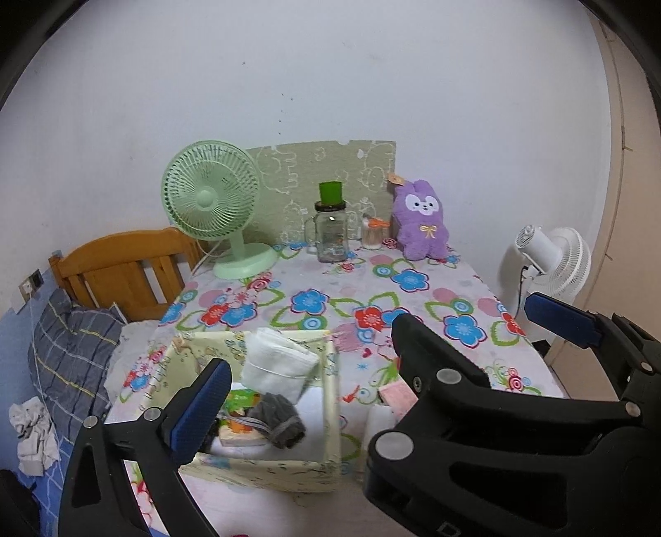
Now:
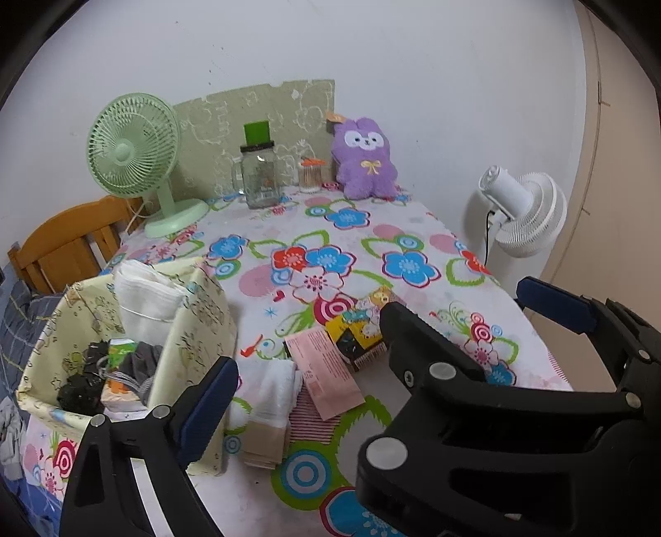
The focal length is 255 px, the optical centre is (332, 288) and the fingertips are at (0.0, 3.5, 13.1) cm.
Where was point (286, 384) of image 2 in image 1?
[387, 423]
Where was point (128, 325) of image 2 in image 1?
[252, 377]
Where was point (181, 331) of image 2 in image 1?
[334, 393]
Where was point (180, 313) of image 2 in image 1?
[331, 380]
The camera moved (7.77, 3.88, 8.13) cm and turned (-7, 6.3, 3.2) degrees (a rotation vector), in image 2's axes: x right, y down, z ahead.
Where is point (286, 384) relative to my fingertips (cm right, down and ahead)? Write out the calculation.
In image 1: (387, 423)
Lens distortion: too large to triangulate
Depth ≈ 19.5 cm
Right of the camera ≈ -3.8 cm
Down from the camera ≈ 7.8 cm
From the fingertips = (right, down, depth) − fingertips = (-3.8, 7.8, 19.5) − (0.0, 3.5, 13.1) = (-3.8, 4.3, 6.4) cm
Between the fingers? no
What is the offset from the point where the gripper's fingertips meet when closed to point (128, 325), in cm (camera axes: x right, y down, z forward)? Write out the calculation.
In image 1: (252, 377)
Lens distortion: too large to triangulate
Depth ≈ 18.1 cm
Right of the camera ≈ -19.3 cm
Down from the camera ≈ 3.4 cm
From the fingertips = (right, down, depth) − fingertips = (-19.3, 3.4, 18.1) − (0.0, 3.5, 13.1) = (-19.3, -0.1, 5.0) cm
Between the fingers? no
